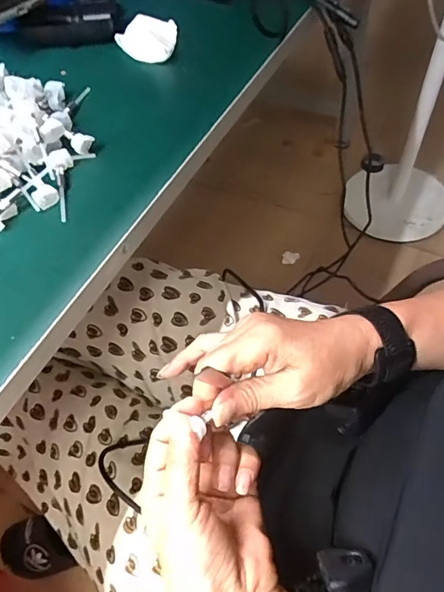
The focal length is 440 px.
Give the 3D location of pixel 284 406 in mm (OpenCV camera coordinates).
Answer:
(40, 71, 282)

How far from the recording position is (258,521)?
0.892 ft

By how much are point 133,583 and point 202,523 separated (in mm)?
195

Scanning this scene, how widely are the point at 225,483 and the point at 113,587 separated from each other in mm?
207

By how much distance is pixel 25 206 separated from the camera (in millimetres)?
360

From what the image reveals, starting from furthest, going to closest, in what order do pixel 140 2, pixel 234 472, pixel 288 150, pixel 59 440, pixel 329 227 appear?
pixel 288 150
pixel 329 227
pixel 140 2
pixel 59 440
pixel 234 472

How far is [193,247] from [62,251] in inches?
33.01

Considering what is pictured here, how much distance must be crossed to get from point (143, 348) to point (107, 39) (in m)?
0.336

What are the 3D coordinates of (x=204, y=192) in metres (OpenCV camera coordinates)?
(-0.054, -0.313, 1.342)

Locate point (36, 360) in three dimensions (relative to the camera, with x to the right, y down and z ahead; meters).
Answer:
(-0.122, 0.042, 0.293)

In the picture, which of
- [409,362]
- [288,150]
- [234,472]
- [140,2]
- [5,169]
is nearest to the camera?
[234,472]

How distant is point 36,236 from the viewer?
0.348 meters

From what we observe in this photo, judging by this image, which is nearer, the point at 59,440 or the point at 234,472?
the point at 234,472

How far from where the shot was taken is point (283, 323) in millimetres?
289

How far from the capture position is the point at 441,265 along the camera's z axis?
46.7cm

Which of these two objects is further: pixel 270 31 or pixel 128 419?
pixel 128 419

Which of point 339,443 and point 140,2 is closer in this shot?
point 339,443

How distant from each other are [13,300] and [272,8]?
37.7 cm

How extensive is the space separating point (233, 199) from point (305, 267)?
34.2cm

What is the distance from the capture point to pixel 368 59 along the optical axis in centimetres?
114.3

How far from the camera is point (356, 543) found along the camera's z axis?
0.906 ft

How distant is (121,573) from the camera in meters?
0.383

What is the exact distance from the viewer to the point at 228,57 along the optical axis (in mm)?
440
